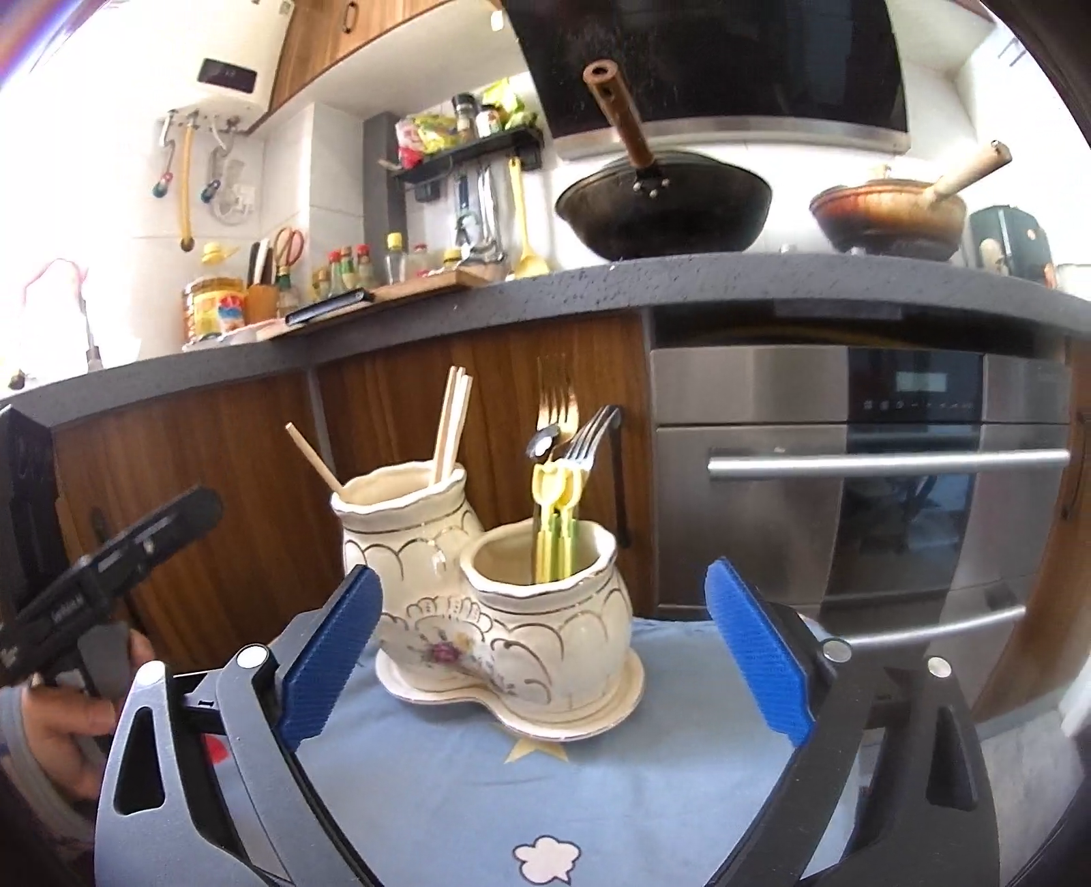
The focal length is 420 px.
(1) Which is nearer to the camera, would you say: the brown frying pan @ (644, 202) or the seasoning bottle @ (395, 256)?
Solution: brown frying pan
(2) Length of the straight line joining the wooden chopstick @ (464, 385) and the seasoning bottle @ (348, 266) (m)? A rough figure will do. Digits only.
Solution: 0.83
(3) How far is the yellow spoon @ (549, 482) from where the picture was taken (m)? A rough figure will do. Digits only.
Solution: 0.24
